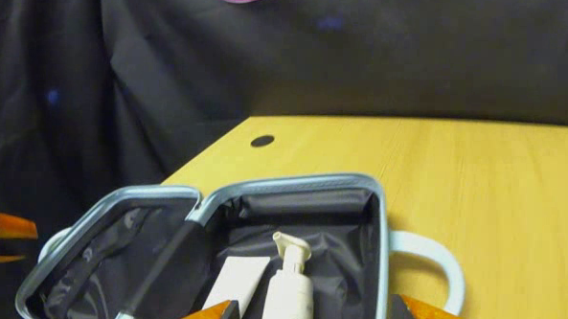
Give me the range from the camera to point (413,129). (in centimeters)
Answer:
58.5cm
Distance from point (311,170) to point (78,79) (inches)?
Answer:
26.6in
